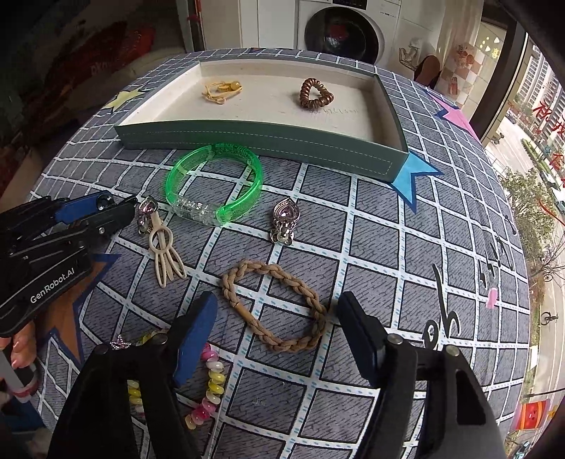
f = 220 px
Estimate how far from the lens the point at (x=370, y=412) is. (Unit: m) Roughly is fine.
~0.09 metres

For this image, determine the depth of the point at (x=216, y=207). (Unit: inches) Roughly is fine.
~5 inches

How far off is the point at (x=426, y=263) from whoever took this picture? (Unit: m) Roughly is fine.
~0.13 metres

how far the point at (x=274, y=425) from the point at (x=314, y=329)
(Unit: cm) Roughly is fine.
~6 centimetres

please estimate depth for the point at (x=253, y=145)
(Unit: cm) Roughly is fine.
~17 centimetres

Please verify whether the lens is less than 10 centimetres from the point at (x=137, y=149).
No

